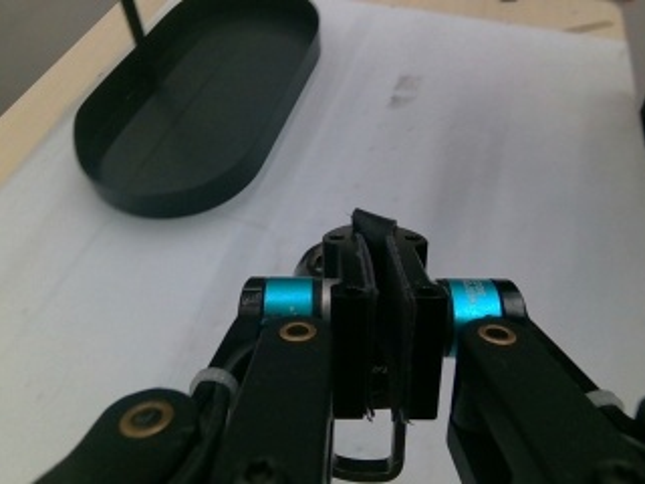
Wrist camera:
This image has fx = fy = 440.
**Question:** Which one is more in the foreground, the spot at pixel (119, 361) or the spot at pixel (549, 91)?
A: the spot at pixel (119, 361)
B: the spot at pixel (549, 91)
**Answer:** A: the spot at pixel (119, 361)

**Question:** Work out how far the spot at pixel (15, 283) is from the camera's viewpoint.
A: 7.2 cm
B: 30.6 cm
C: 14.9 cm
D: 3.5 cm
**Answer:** B: 30.6 cm

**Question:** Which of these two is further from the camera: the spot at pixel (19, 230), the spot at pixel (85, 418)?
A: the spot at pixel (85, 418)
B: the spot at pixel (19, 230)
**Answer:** B: the spot at pixel (19, 230)

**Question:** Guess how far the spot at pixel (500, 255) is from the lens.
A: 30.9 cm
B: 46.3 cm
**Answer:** A: 30.9 cm

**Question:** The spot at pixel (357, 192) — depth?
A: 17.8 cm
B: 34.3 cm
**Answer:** B: 34.3 cm

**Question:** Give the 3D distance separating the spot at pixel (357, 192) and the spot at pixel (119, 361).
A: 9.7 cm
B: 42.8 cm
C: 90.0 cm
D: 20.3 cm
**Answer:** D: 20.3 cm

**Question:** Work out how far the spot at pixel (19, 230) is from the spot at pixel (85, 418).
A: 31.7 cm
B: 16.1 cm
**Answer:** B: 16.1 cm

